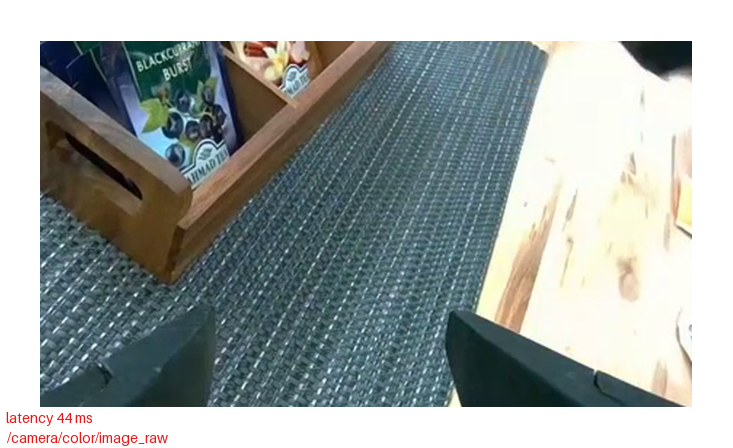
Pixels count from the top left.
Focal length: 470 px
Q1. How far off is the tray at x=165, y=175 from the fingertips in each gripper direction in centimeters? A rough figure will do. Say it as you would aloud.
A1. Left by five centimetres, up by three centimetres, forward by six centimetres.

